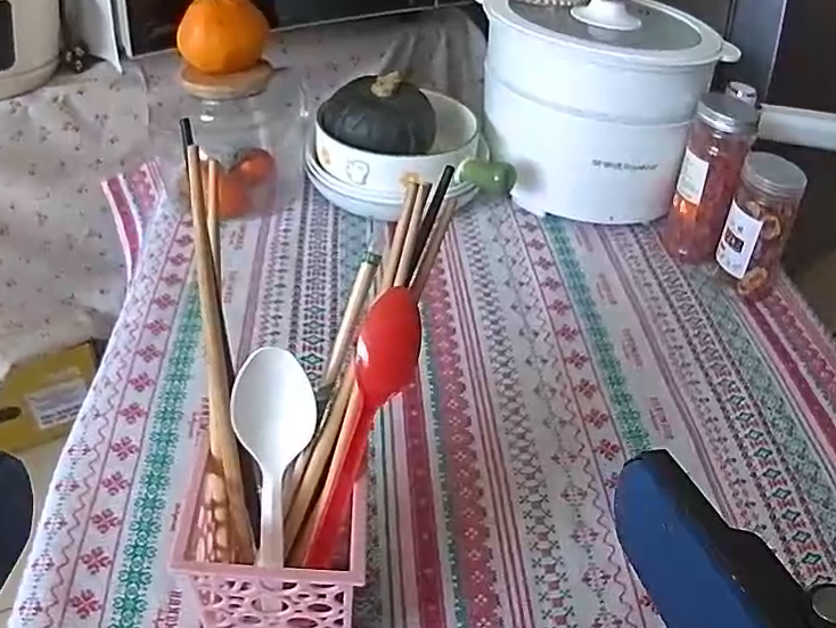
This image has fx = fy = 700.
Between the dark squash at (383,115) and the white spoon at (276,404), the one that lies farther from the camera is the dark squash.
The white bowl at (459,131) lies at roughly 64.5 cm from the camera.
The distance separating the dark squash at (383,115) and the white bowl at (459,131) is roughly 8.5 cm.
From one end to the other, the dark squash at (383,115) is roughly 10.5 cm.
